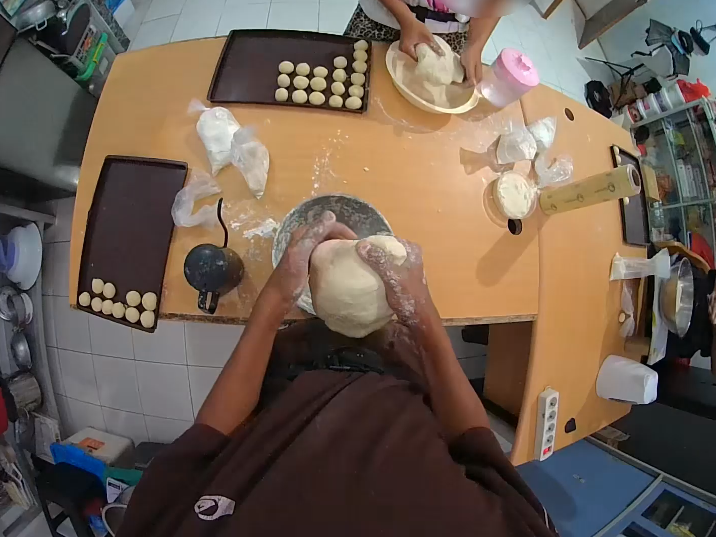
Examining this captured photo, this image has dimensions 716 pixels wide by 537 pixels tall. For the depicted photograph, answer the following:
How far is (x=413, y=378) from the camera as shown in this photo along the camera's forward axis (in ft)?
1.351

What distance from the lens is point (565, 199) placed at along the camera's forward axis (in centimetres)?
64.1

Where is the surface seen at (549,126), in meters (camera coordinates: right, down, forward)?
(0.556, -0.403, 0.698)

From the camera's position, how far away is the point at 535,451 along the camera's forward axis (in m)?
0.694

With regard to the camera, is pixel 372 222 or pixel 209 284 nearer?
pixel 209 284

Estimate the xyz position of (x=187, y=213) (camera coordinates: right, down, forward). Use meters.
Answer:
(-0.332, -0.108, 0.537)

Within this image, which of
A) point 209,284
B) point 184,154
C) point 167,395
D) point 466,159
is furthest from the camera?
point 167,395

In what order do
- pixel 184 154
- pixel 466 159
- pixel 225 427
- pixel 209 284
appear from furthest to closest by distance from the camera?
pixel 466 159 → pixel 184 154 → pixel 209 284 → pixel 225 427

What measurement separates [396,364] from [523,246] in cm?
50.1

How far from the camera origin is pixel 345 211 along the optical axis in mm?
605

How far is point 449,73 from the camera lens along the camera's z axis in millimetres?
553

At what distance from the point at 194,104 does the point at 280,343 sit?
1.783 feet

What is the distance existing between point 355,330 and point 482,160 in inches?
21.82

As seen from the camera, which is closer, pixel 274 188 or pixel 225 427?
pixel 225 427

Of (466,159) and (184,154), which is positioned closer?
(184,154)

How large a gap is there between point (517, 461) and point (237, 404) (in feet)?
2.752

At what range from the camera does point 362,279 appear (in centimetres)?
36.9

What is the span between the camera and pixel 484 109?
2.319ft

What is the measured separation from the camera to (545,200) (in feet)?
2.310

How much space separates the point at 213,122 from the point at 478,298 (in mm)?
701

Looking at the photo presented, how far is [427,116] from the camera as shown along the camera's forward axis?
68.4 cm

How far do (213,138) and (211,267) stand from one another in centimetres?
28.9

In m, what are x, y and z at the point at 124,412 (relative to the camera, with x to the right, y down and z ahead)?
(-1.203, 0.761, 1.150)
